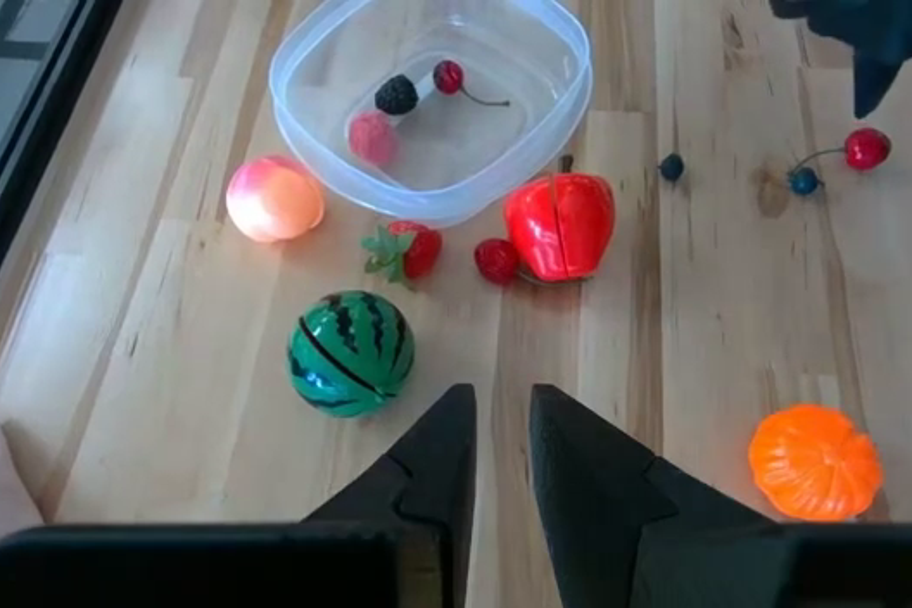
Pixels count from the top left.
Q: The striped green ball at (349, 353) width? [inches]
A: 2.3 inches
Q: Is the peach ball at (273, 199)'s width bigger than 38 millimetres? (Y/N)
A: Y
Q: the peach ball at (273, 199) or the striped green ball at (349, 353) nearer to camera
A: the striped green ball
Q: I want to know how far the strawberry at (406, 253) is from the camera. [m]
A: 0.305 metres
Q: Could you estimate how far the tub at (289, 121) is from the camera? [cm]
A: 36.8 centimetres
